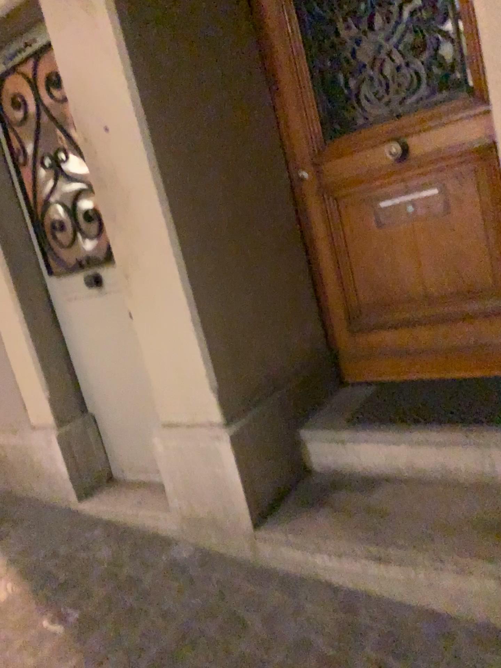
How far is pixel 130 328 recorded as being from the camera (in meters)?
2.08

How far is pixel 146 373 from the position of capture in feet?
6.31

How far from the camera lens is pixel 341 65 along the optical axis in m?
2.08

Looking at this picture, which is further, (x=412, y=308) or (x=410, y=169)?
(x=412, y=308)

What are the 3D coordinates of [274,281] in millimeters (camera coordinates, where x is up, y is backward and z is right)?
(171, -2131, 94)

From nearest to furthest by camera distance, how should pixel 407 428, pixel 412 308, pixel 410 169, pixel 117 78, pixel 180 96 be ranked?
pixel 117 78
pixel 180 96
pixel 407 428
pixel 410 169
pixel 412 308

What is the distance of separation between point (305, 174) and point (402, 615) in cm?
160

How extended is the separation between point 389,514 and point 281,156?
1413 millimetres

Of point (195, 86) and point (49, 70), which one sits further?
point (49, 70)

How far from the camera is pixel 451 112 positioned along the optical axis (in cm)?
191

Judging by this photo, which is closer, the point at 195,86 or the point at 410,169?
the point at 195,86

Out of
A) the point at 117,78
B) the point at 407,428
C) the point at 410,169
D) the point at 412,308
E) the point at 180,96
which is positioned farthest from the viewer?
the point at 412,308

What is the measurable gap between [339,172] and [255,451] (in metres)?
1.13

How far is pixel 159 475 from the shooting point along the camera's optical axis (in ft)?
7.05

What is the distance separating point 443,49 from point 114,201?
1214 mm

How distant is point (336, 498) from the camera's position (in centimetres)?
193

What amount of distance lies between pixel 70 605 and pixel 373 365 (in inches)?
56.2

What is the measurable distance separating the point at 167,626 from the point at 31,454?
114 centimetres

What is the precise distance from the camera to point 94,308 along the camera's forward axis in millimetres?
2229

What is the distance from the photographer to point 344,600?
64.3 inches

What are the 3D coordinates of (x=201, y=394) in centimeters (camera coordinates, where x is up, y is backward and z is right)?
(-22, -181, -16)

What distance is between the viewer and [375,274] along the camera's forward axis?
87.8 inches

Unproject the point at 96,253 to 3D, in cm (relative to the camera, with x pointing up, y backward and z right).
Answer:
(28, -210, -57)
